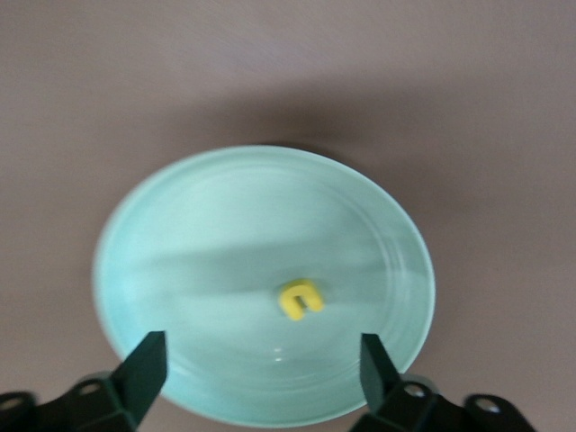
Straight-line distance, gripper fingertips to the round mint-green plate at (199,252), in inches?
3.1 in
